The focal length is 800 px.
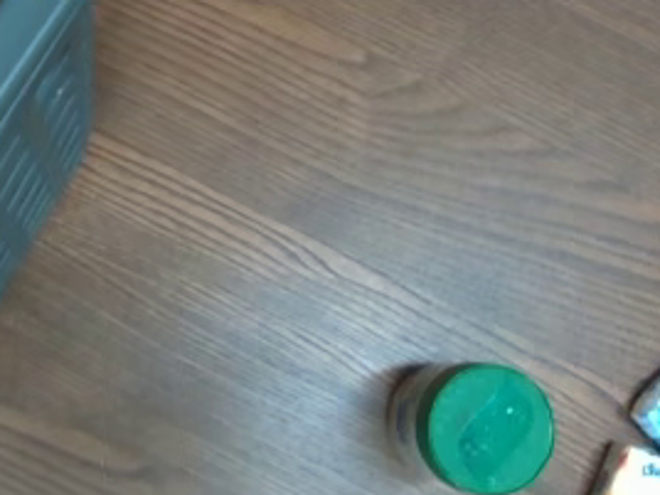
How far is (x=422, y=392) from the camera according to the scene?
422mm

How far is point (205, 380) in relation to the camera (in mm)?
462

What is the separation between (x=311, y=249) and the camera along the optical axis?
0.485m

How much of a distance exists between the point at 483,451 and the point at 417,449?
0.136 ft

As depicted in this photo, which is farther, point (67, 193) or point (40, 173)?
point (67, 193)

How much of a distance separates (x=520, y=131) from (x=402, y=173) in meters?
0.082

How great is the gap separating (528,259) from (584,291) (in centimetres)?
4.1

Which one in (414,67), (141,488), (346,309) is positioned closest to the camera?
(141,488)

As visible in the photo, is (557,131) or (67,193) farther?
(557,131)

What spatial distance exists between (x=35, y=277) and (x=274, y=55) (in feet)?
0.650

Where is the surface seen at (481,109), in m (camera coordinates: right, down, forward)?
(0.094, -0.086, 0.517)

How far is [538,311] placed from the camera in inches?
19.77

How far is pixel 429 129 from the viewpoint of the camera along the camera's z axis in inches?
20.07

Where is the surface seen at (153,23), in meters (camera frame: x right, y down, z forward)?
(-0.109, -0.137, 0.492)

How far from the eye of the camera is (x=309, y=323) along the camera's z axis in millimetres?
478

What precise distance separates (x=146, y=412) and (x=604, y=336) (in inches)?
11.14

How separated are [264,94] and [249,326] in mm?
142

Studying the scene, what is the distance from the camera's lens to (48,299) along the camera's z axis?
0.454 metres

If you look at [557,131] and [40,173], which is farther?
[557,131]

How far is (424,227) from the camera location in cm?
49.9

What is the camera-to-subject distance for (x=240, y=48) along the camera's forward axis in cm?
49.8

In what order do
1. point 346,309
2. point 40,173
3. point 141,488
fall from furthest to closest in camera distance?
1. point 346,309
2. point 141,488
3. point 40,173

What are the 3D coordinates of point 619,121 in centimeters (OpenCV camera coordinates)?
(18.3, -7.9, 53.2)
